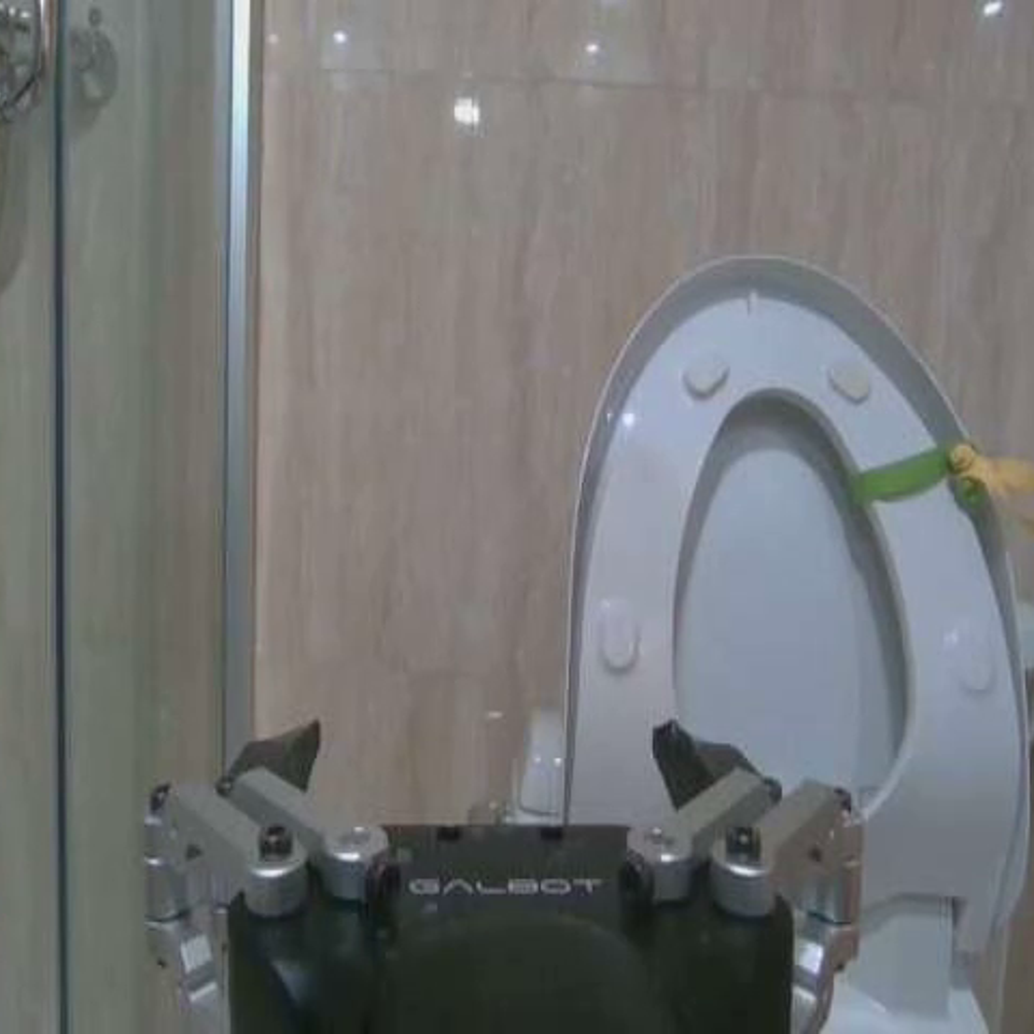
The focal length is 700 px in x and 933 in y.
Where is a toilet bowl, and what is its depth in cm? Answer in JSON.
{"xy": [815, 630], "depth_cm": 67.4}
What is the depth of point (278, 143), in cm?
96.6
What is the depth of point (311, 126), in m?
0.961
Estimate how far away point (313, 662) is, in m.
1.003
